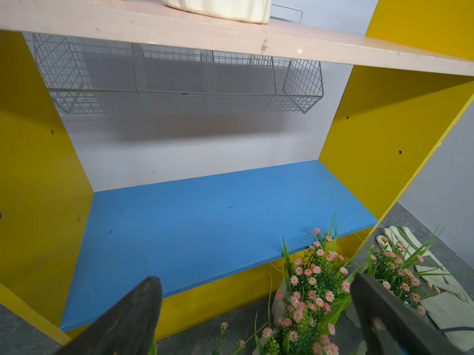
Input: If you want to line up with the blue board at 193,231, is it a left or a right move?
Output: Left, judging by the image.
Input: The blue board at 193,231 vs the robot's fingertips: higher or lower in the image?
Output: In the image, the blue board at 193,231 appears higher than the robot's fingertips.
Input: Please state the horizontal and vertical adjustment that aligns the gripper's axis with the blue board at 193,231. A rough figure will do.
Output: The gripper should go 10 cm to the left and 13 cm down.
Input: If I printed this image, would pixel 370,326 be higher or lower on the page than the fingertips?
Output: In the image, pixel 370,326 appears lower than the fingertips.
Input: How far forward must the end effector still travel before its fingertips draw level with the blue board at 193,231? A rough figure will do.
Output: The blue board at 193,231 is 18 cm ahead.
